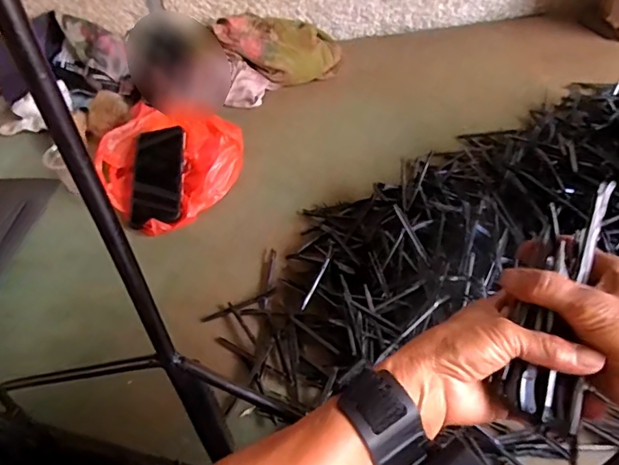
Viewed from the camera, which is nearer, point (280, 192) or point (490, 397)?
point (490, 397)

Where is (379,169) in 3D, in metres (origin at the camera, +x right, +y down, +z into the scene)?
(0.110, -0.099, 0.796)

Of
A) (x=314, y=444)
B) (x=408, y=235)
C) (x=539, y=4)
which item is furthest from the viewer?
(x=539, y=4)

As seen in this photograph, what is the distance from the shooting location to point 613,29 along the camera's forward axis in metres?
0.952

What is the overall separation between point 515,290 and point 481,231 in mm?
263

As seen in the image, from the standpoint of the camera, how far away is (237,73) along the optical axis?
894mm

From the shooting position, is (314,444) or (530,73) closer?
(314,444)

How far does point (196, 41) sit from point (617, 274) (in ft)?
3.295

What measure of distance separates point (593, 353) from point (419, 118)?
0.632 metres

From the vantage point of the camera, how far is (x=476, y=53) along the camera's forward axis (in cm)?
98.7

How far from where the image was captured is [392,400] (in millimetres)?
281

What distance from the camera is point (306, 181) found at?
0.774 m

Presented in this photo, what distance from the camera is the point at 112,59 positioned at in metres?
0.985

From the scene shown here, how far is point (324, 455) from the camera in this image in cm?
26.6

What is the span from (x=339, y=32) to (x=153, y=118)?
45.9 centimetres

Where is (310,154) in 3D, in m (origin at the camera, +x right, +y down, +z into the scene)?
(0.002, -0.124, 0.805)

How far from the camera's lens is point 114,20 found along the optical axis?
1013mm

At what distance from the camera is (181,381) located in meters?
0.317

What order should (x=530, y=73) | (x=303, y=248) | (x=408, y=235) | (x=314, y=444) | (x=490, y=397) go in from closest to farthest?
(x=314, y=444) → (x=490, y=397) → (x=408, y=235) → (x=303, y=248) → (x=530, y=73)

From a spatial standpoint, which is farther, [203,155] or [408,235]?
[203,155]

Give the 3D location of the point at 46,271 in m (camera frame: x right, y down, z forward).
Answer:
(-0.342, 0.051, 0.661)

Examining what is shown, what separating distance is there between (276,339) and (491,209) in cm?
28.4

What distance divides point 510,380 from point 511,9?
965 mm
